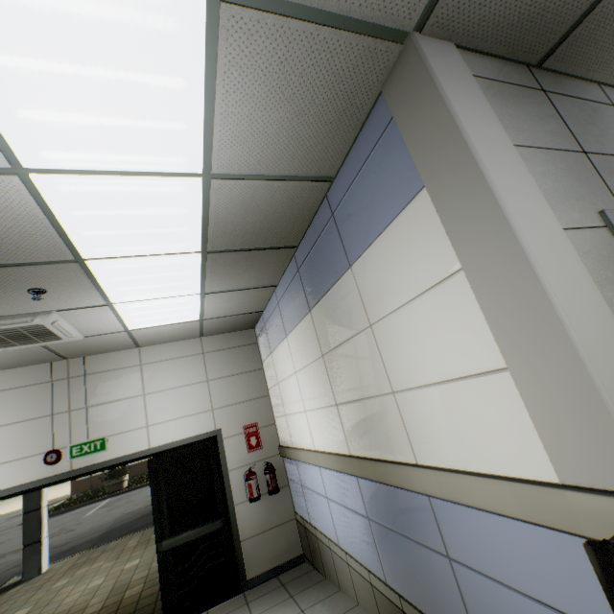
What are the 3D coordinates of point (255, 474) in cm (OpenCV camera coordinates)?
(-82, 269, 493)

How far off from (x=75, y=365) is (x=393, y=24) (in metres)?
5.76

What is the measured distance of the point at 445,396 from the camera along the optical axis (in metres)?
1.72

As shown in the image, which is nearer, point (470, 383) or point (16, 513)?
point (470, 383)

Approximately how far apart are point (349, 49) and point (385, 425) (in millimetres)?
2354

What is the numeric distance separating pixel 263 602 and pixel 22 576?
8.25 m

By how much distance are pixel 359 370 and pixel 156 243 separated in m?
2.04

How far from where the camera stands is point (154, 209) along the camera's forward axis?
2.26 meters

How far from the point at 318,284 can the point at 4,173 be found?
231cm

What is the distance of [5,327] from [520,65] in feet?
16.4

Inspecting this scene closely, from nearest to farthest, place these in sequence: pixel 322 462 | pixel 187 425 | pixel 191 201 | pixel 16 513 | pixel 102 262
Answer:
pixel 191 201, pixel 102 262, pixel 322 462, pixel 187 425, pixel 16 513

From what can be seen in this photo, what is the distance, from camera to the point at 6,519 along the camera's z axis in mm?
23750

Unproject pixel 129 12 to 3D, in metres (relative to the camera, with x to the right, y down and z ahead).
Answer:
(-0.70, -1.16, 1.21)

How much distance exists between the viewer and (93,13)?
1.19 meters

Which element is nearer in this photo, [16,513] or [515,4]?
[515,4]

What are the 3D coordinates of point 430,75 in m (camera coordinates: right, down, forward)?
(0.60, -1.12, 1.49)

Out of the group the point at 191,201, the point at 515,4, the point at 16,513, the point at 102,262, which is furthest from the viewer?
the point at 16,513

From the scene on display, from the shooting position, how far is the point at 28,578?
25.5 ft

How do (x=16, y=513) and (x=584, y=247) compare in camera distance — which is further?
(x=16, y=513)

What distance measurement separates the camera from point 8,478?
414 centimetres

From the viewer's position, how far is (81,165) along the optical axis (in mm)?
1772

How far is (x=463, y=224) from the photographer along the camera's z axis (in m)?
1.43

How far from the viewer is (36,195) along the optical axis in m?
1.90
